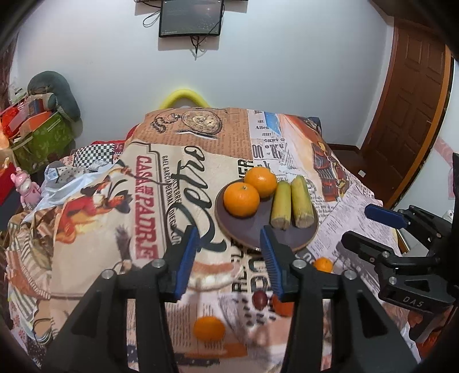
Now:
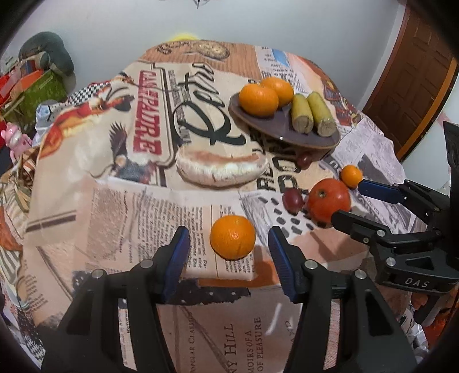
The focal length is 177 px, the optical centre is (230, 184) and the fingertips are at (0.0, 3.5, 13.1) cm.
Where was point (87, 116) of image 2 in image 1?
[94, 216]
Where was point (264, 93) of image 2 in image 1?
[245, 196]
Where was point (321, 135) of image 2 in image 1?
[299, 227]
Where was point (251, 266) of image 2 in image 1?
[222, 345]
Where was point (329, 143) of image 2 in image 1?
[304, 241]
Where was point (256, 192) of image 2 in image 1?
[231, 294]
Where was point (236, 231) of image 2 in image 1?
[211, 326]
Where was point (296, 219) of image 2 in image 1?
[261, 313]
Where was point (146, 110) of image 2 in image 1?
[143, 213]
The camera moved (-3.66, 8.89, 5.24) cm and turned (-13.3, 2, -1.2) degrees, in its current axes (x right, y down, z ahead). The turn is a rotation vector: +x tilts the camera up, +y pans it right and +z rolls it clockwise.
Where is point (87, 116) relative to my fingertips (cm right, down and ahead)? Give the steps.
In image 1: (94, 216)
Lens distortion: too large to triangulate
Depth by eye ~ 17.1 cm
Right of the camera ~ -19.8 cm
Down from the camera ~ -9.4 cm
From the fingertips = (right, down, depth) - fingertips = (-19.8, -9.4, 17.1) - (0.0, 3.5, 13.1) = (-19.8, -12.9, 4.0) cm
If I closed now, would that point be between the fingertips? no
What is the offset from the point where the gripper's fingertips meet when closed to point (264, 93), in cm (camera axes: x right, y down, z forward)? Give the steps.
In image 1: (245, 196)
Lens distortion: too large to triangulate
Depth by eye ~ 23.6 cm
Right of the camera ~ 5.1 cm
Down from the camera ~ -13.7 cm
From the fingertips = (right, down, depth) - fingertips = (5.1, -13.7, 23.6) - (0.0, 3.5, 13.1) = (5.1, -17.2, 10.5) cm
If I closed now, would that point be between the fingertips? no
